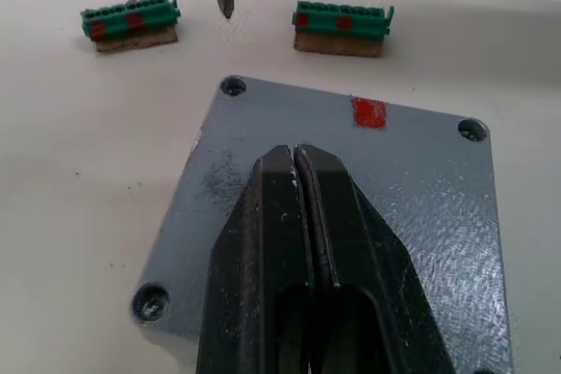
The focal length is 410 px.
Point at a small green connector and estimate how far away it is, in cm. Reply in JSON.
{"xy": [115, 21], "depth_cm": 19.9}
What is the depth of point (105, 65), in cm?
20.0
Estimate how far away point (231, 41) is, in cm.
21.1
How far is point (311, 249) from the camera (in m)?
0.067
